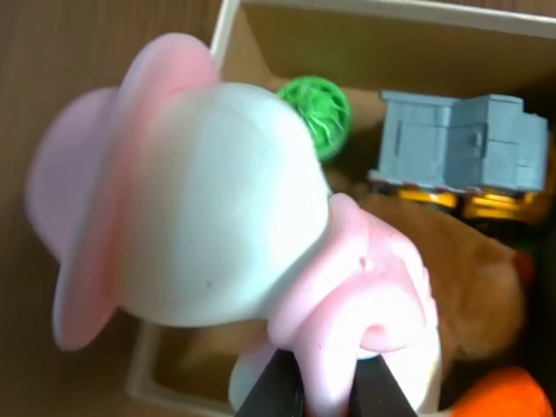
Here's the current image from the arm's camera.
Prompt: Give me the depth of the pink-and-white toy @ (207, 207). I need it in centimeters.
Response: 9.2 centimetres.

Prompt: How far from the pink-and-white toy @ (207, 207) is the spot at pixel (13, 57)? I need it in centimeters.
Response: 33.2 centimetres.

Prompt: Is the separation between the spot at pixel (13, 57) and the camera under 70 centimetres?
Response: Yes.

